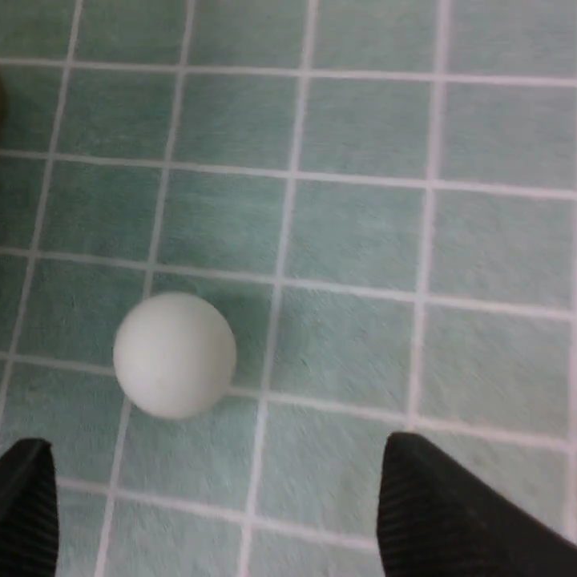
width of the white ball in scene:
3.9 cm
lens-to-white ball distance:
22.4 cm
